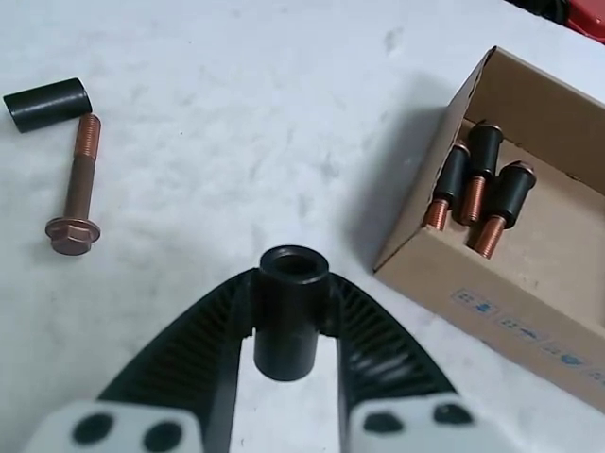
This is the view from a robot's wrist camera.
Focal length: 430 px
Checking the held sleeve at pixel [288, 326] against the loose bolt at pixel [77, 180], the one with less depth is the held sleeve.
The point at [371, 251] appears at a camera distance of 8.9 in.
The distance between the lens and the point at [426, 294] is 7.9 in.
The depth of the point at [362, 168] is 9.9 in.
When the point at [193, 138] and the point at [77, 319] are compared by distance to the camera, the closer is the point at [77, 319].
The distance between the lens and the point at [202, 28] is 11.2 in.
